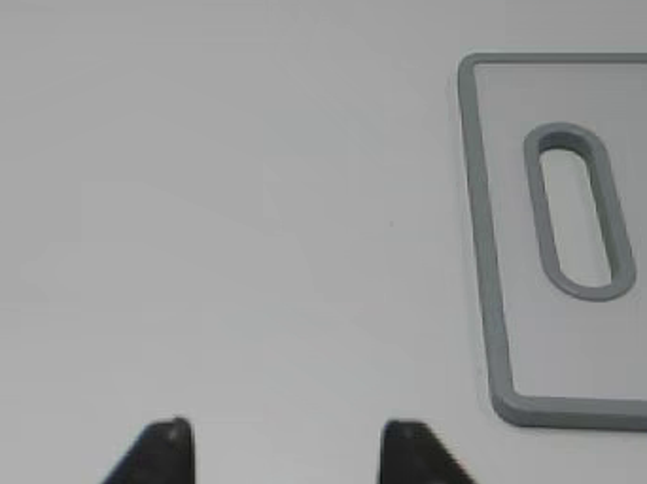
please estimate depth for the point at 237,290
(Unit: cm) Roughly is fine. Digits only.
42
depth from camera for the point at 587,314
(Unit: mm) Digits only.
405
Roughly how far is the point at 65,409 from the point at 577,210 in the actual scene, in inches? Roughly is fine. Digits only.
10
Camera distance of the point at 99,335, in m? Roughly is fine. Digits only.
0.40
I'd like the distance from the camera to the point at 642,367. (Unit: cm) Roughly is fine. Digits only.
39
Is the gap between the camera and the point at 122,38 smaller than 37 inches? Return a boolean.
True
